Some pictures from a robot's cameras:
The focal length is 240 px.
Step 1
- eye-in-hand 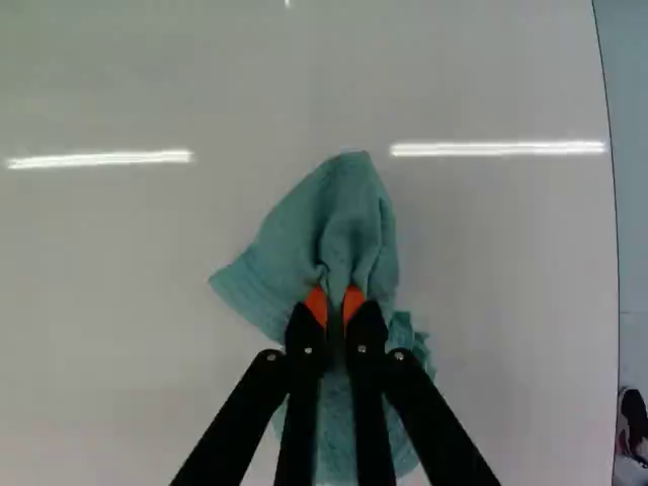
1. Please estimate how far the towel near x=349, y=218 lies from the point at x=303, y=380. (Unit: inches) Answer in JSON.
{"value_in": 3.8}
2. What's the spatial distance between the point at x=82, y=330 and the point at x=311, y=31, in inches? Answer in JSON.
{"value_in": 13.1}
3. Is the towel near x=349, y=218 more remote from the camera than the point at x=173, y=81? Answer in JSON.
{"value": false}
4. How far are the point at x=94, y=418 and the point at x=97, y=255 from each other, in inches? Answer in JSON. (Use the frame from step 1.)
{"value_in": 5.7}
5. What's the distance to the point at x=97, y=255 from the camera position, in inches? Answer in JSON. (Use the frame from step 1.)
{"value_in": 8.1}
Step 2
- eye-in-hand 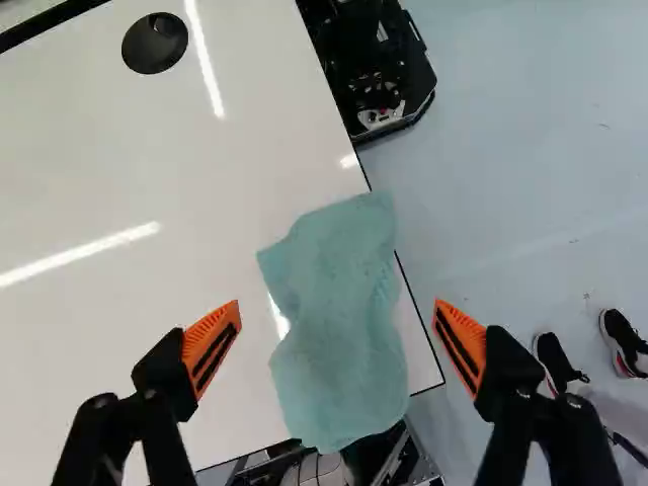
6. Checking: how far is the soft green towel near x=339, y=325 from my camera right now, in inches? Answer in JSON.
{"value_in": 8.5}
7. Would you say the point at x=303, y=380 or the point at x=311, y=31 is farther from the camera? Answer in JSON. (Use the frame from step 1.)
{"value": "point at x=311, y=31"}
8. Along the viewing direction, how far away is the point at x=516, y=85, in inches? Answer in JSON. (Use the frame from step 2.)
{"value_in": 43.2}
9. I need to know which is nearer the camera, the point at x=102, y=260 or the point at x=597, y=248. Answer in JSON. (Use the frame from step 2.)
{"value": "point at x=102, y=260"}
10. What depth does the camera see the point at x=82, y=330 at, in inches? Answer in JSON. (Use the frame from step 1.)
{"value_in": 8.1}
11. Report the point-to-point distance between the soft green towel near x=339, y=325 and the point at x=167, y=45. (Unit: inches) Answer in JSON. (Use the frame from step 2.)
{"value_in": 15.7}
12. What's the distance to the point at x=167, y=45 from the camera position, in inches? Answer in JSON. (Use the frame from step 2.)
{"value_in": 11.7}
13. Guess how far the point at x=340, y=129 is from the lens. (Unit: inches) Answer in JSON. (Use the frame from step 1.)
{"value_in": 8.4}
